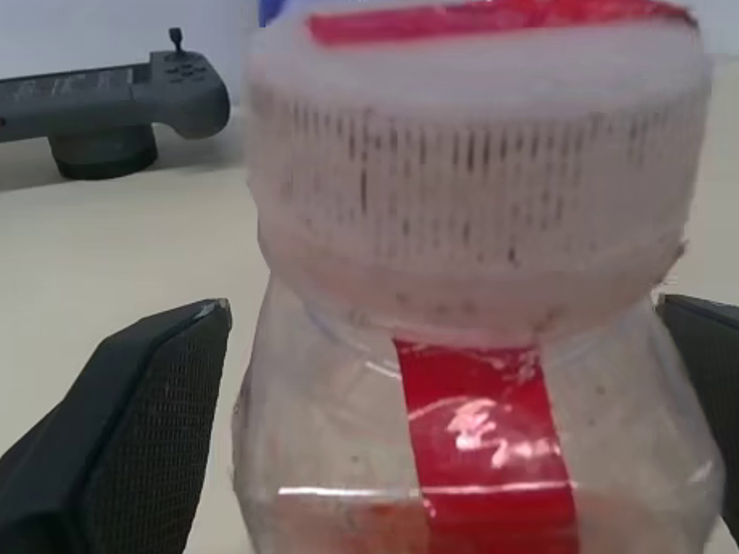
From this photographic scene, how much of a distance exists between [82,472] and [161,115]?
1.143 ft

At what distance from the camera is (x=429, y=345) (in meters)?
0.070

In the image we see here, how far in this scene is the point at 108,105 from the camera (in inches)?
14.63

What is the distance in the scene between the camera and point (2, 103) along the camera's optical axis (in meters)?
0.370

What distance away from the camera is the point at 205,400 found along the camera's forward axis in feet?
0.296

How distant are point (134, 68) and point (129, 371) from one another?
15.30 inches

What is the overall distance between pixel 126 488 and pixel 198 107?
1.117 feet

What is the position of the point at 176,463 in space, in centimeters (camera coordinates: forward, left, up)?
(7.8, 2.3, -2.3)

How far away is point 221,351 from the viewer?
99 millimetres

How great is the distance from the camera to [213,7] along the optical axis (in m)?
0.444

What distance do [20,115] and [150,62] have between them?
0.088m

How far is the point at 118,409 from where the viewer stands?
0.066m

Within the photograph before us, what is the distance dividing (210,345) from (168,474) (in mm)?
21

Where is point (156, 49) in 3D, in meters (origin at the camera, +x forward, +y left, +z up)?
(0.449, 0.149, 0.161)

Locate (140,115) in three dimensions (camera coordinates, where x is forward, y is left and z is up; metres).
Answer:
(0.376, 0.134, 0.095)

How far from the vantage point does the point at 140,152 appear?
0.408m

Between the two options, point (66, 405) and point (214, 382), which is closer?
point (66, 405)

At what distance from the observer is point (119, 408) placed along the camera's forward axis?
0.218 feet

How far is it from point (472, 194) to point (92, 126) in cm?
36.8
